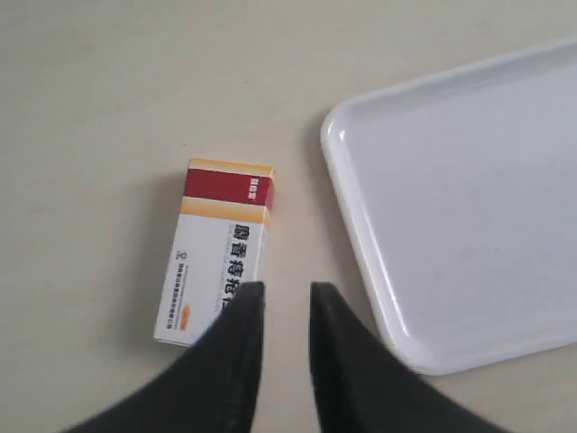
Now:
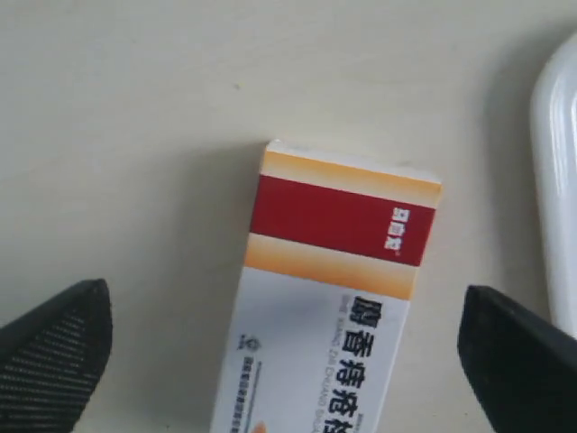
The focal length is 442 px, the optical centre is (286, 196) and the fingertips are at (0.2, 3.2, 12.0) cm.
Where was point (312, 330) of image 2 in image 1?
[214, 244]
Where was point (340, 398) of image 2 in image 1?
[230, 283]
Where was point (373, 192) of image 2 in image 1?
[241, 172]
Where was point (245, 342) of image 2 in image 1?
[179, 255]
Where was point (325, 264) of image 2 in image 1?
[220, 208]
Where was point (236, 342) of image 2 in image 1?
[175, 255]
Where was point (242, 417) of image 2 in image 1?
[176, 301]
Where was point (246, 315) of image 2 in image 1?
[180, 239]
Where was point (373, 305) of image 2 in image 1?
[244, 228]
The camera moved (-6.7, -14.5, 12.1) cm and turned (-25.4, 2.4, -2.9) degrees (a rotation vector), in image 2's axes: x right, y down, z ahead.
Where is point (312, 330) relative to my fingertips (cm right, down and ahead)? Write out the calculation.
Same point in image 1: (214, 244)
Lens distortion: small
Without the rotation = (214, 244) rotated by (25.4, -2.4, 2.9) degrees = (193, 37)
Parallax in y = 37 - 330 = -293 px
Pixels from centre = 37 - 196 = -159 px
Depth = (focal length · move down - pixels from centre · move ahead) / parallax = (442 · (-14.5) - (-159) · 12.1) / (-293) = (-6409 - (-1923.9)) / (-293) = -4485.1 / (-293) = 15.3 cm
Right of the camera = (x - centre x) · depth / focal length = (312 - 286) · 15.3 / 442 = 0.9 cm
Down from the camera = (y - centre y) · depth / focal length = (330 - 196) · 15.3 / 442 = 4.6 cm
Offset = (right, down, depth) - fingertips = (0.9, 4.6, 15.3) - (0.2, 3.2, 12.0) = (0.7, 1.4, 3.3) cm
Would closing now pinch that exact spot? no
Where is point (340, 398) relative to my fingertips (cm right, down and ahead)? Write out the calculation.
Same point in image 1: (230, 283)
Lens distortion: small
Without the rotation = (230, 283) rotated by (25.4, -2.4, 2.9) degrees = (211, 80)
Parallax in y = 80 - 398 = -318 px
Pixels from centre = 80 - 196 = -116 px
Depth = (focal length · move down - pixels from centre · move ahead) / parallax = (442 · (-14.5) - (-116) · 12.1) / (-318) = (-6409 - (-1403.6)) / (-318) = -5005.4 / (-318) = 15.7 cm
Right of the camera = (x - centre x) · depth / focal length = (340 - 286) · 15.7 / 442 = 1.9 cm
Down from the camera = (y - centre y) · depth / focal length = (398 - 196) · 15.7 / 442 = 7.2 cm
Offset = (right, down, depth) - fingertips = (1.9, 7.2, 15.7) - (0.2, 3.2, 12.0) = (1.7, 4.0, 3.7) cm
Would closing now pinch that exact spot? no
